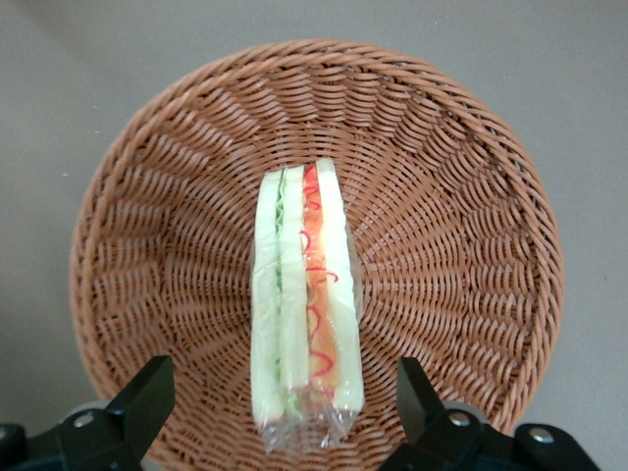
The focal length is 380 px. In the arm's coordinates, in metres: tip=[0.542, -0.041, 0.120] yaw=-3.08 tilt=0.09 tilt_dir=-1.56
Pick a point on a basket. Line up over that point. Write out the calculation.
Basket: at (452, 223)
Where the gripper would land: (288, 362)
Offset right in the image ≈ 0.108 m
Offset up in the image ≈ 0.054 m
Image right, in the arm's axes = (cos(yaw), sin(yaw)) = (cos(-3.08), sin(-3.08)) = (-0.998, -0.062)
Image up, in the arm's axes = (-sin(yaw), cos(yaw)) = (0.062, -0.998)
Move = offset right · image right + offset up · image up = 0.108 · (-0.998, -0.062) + 0.054 · (0.062, -0.998) = (-0.104, -0.061) m
New position = tip + move = (0.542, -0.041) + (-0.104, -0.061) = (0.438, -0.102) m
Length of the move = √((-0.104)² + (-0.061)²) = 0.121 m
Lined up already (within 0.02 m)? 0.121 ≥ 0.02, so no
